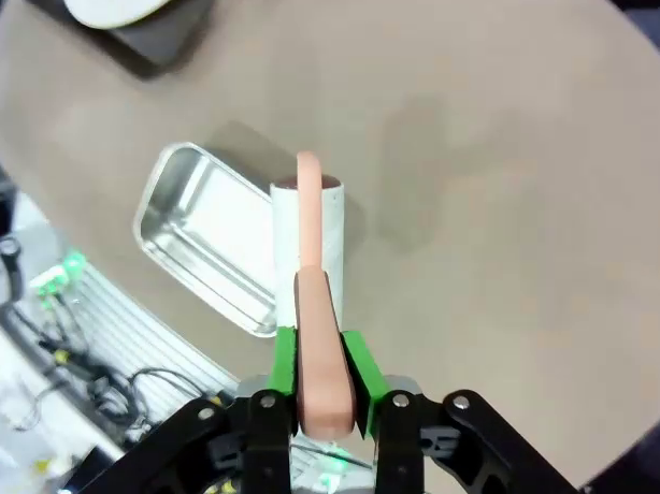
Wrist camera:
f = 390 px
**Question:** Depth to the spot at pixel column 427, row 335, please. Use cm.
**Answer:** 39.1 centimetres.

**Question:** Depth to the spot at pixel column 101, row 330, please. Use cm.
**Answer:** 70.3 centimetres.

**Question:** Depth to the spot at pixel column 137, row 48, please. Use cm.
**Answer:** 35.9 centimetres.

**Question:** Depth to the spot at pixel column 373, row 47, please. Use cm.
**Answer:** 32.0 centimetres.

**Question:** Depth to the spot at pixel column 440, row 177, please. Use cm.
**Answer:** 34.3 centimetres.

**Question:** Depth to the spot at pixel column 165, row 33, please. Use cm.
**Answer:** 34.9 centimetres.

